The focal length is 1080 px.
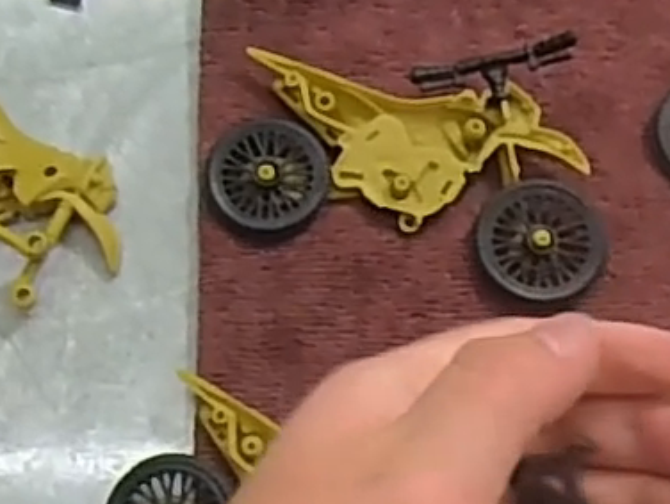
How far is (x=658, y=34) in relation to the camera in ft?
1.208

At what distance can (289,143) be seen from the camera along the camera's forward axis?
33.9 cm

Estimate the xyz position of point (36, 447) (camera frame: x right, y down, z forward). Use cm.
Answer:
(-8.8, 5.8, 31.3)

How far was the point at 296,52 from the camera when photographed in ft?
1.171

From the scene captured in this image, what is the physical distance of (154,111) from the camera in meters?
0.353

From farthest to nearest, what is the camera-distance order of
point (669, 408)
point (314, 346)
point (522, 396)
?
point (314, 346)
point (669, 408)
point (522, 396)

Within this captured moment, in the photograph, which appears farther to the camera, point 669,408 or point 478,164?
point 478,164

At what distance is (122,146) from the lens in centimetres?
34.8

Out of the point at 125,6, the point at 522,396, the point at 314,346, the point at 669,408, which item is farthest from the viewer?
the point at 125,6

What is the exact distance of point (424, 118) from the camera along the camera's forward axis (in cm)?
34.5

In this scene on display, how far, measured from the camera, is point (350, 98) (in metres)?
0.345

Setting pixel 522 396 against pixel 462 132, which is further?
pixel 462 132

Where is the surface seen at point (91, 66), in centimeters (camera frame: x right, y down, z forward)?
(-8.2, -6.3, 35.7)

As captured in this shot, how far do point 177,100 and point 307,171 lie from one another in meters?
0.053

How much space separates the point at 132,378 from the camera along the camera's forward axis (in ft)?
1.059

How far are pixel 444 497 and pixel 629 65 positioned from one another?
0.213 m

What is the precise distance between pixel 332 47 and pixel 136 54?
6.6 centimetres

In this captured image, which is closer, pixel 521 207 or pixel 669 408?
pixel 669 408

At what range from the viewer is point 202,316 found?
1.064 feet

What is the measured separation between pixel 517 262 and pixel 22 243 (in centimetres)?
14.9

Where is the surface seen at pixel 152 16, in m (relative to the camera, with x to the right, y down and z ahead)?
(-0.063, -0.081, 0.364)

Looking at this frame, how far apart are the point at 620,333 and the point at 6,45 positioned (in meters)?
0.225

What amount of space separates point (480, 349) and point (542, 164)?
14.5 cm
